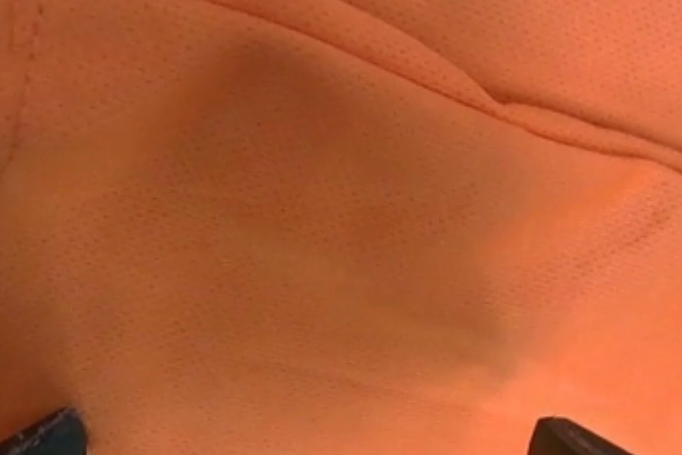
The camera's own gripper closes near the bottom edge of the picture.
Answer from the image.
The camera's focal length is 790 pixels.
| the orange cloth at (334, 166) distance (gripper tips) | 4.9 cm. |
